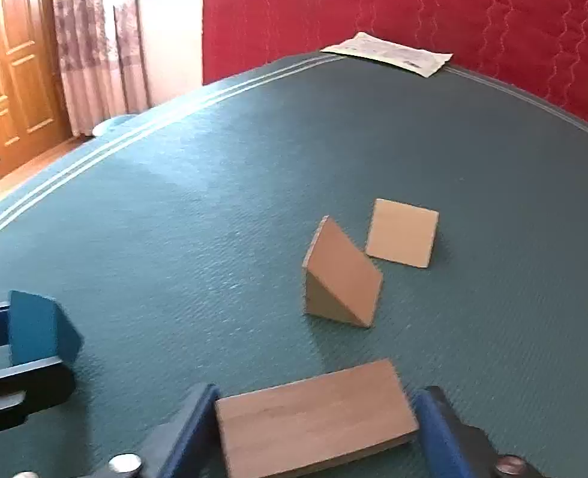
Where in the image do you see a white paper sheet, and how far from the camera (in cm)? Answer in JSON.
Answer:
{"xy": [388, 53], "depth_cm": 42.3}

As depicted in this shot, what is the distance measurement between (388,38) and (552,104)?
259mm

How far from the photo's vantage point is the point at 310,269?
128 mm

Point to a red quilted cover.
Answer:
[556, 6]

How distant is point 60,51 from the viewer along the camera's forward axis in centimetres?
165.1

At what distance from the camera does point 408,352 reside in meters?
0.13

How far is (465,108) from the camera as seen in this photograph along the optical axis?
12.32 inches

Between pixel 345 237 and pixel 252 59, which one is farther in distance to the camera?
pixel 252 59

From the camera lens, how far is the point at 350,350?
0.13 m

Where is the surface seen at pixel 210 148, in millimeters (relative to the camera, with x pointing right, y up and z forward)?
(-59, 65, 251)

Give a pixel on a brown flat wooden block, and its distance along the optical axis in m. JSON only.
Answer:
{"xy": [316, 430], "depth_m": 0.098}

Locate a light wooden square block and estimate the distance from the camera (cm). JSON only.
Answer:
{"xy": [403, 233], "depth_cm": 16.5}

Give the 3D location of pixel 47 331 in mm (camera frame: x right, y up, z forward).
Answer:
(-90, -30, 109)

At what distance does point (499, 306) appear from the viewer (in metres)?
0.15

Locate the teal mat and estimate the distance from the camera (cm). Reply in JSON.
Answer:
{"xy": [586, 307], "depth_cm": 14.3}

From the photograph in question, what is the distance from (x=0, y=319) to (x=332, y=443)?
0.14 meters

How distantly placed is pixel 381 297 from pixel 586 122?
0.41m

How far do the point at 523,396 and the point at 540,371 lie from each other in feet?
0.05

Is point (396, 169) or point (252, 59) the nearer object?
point (396, 169)

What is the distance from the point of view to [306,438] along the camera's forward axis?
0.10 meters

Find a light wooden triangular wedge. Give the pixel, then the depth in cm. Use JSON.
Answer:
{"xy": [341, 277], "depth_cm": 13.8}

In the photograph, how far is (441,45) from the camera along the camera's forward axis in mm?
444

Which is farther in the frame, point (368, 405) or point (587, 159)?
point (587, 159)
